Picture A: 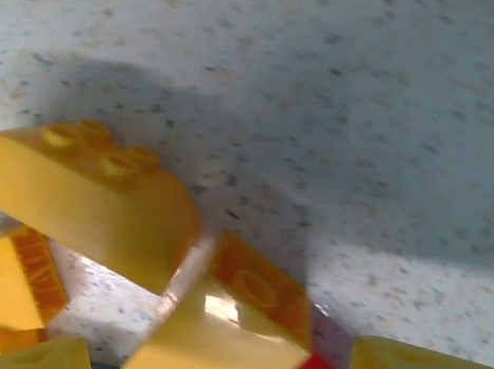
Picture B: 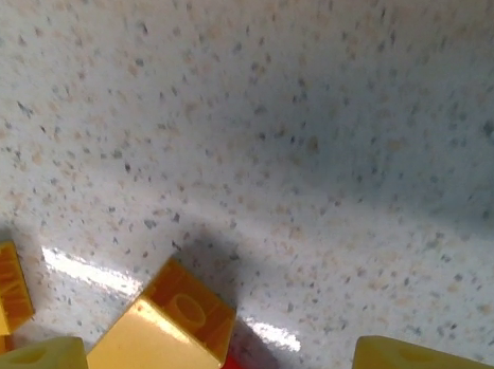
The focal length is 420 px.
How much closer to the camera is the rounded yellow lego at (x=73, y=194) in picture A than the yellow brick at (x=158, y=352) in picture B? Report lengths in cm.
2.6
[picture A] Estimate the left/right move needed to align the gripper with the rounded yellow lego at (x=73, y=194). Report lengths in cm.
left 3.3
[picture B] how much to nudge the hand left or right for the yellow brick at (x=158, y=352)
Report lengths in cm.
left 1.7
